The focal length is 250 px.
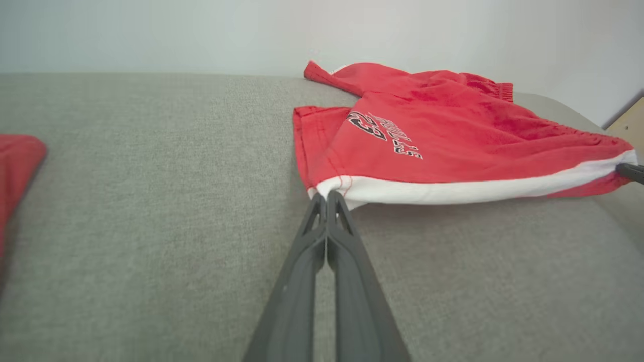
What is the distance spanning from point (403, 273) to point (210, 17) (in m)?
0.410

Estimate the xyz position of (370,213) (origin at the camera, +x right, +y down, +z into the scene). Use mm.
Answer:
(33, 25, 157)

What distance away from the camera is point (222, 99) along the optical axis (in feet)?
0.723

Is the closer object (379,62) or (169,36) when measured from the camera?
(169,36)

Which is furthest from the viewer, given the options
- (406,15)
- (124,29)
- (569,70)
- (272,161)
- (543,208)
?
(569,70)

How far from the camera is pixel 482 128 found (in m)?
0.241

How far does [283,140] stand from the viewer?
0.190 meters

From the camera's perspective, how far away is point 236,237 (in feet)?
0.424

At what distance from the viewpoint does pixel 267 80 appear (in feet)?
0.897

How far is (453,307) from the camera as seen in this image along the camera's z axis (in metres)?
0.127

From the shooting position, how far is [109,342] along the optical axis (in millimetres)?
91

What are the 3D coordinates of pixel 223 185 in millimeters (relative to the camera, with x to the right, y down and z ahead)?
(-58, 7, 150)

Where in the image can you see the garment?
(453,146)

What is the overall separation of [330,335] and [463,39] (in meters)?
0.608

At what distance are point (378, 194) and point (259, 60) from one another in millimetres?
382

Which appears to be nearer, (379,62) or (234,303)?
(234,303)

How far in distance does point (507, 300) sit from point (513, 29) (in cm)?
63.8

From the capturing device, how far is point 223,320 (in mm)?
104
